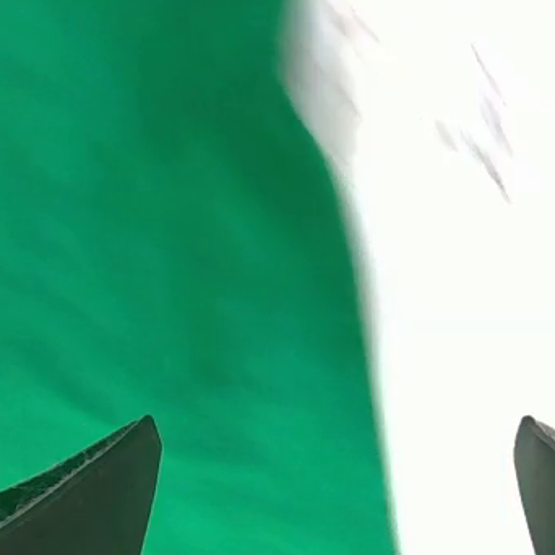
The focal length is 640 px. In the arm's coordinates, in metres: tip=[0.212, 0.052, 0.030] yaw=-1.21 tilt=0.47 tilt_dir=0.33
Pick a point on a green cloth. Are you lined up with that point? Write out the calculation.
Green cloth: at (88, 234)
Going straight down, the gripper lands at: (333, 394)
Error right in the picture ≈ -0.057 m
Error up in the picture ≈ 0.044 m
Picture right, in the arm's axes = (cos(yaw), sin(yaw)) = (cos(-1.21), sin(-1.21)) = (0.353, -0.936)
Picture up, in the arm's axes = (-sin(yaw), cos(yaw)) = (0.936, 0.353)
Move = error right × picture right + error up × picture up = -0.057 × (0.353, -0.936) + 0.044 × (0.936, 0.353) = (0.021, 0.069) m
Goal = tip + move = (0.212, 0.052) + (0.021, 0.069) = (0.233, 0.121) m
Length of the move = √(0.021² + 0.069²) = 0.072 m
Lined up (within 0.02 m)? 0.072 ≥ 0.02, so no
